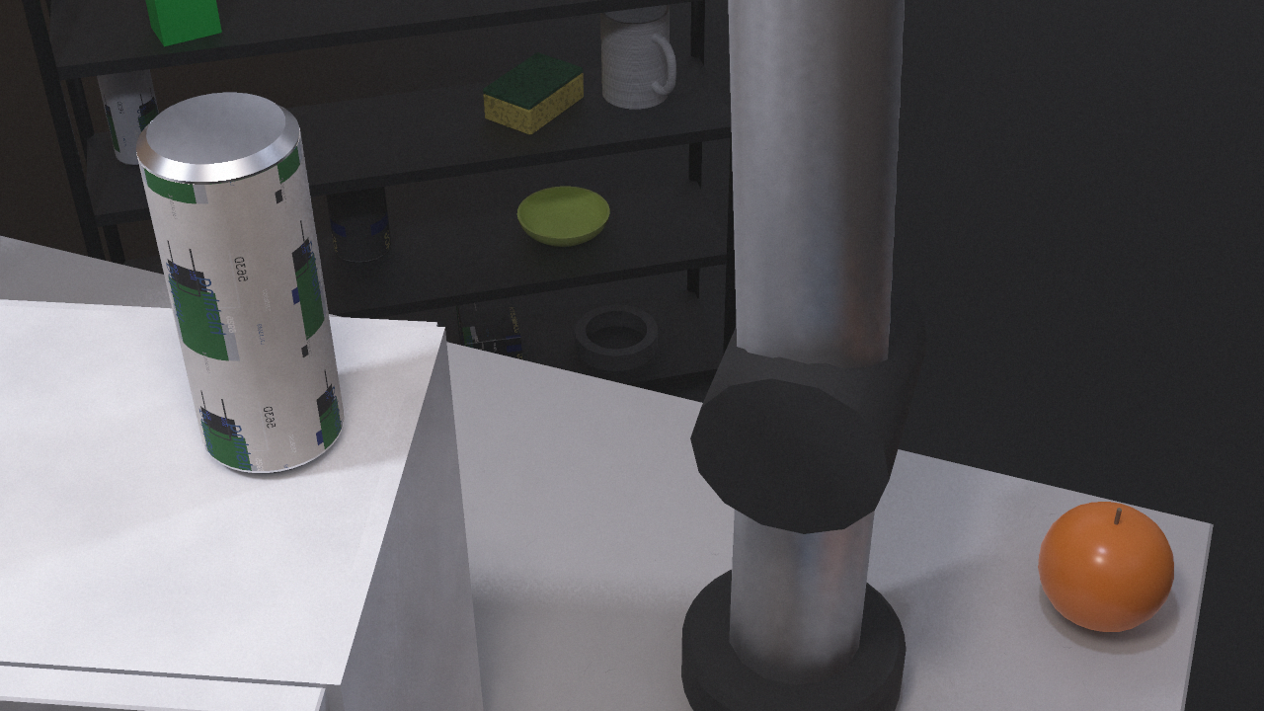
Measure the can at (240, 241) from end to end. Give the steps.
True size ~ 13.9 cm
Endpoints: (207, 94), (291, 469)
Size in the image = sqrt((291 - 207)**2 + (469 - 94)**2) = 384 px
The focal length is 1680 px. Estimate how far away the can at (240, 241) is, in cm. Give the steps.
Distance = focal length * true size / size in the image = 1680 * 13.9 / 384 = 60.8 cm
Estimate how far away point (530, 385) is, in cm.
108.1
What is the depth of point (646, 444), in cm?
103.6
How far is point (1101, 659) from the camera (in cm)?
90.0
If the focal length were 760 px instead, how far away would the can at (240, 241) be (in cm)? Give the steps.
Distance = focal length * true size / size in the image = 760 * 13.9 / 384 = 27.5 cm
